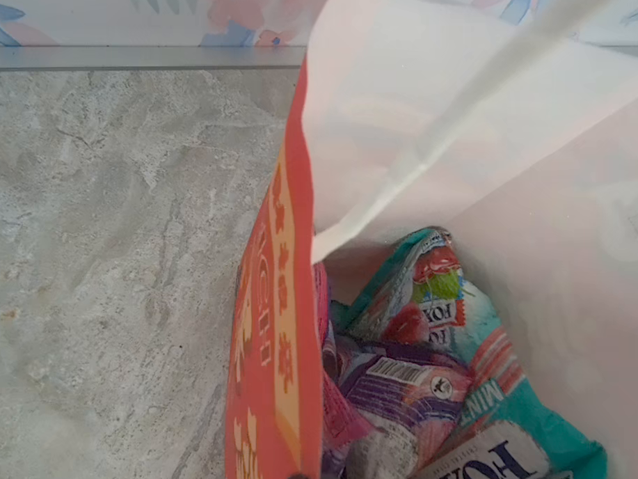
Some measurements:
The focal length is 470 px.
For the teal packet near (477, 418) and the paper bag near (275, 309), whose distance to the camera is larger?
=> Probably the teal packet.
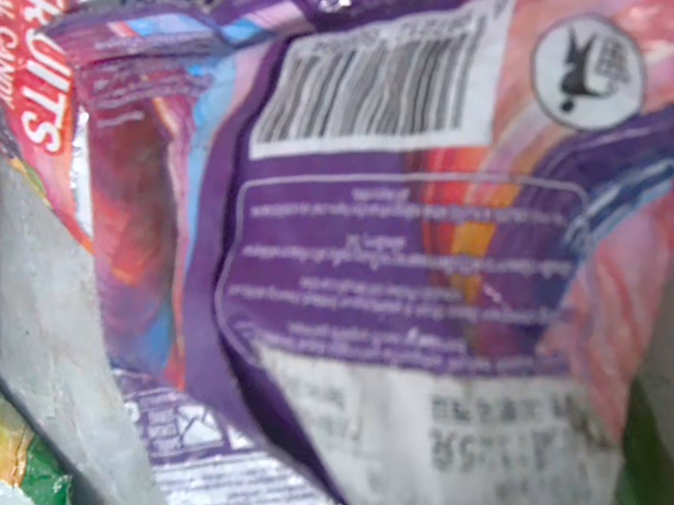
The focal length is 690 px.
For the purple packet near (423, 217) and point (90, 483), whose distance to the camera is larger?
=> Probably point (90, 483).
